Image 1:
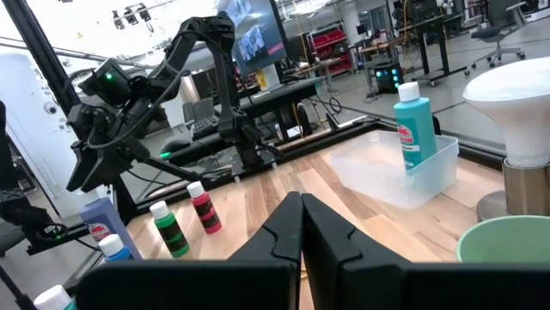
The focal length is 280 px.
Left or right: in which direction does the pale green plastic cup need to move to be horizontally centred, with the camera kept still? left
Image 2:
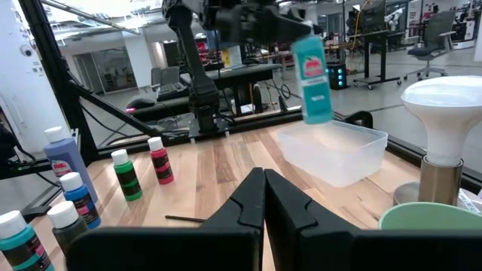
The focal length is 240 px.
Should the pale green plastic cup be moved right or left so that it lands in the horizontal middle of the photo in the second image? left
